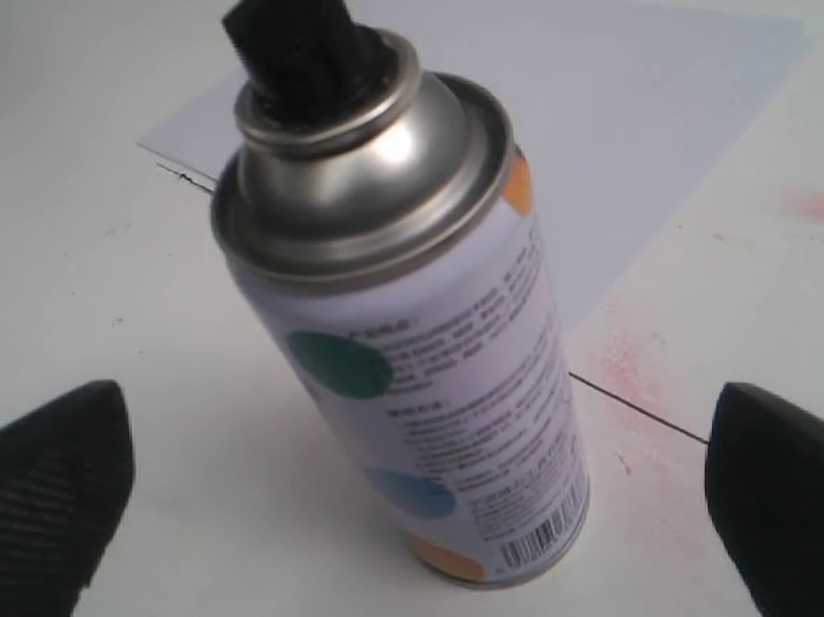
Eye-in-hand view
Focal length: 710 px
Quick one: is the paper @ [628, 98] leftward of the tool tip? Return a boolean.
False

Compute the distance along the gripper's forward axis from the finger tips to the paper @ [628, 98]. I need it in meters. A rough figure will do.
About 0.25 m along the axis.

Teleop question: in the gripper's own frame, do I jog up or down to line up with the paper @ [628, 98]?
It's up.

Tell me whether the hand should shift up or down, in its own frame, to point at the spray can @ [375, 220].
Shift up.

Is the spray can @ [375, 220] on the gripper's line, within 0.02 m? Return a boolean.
False

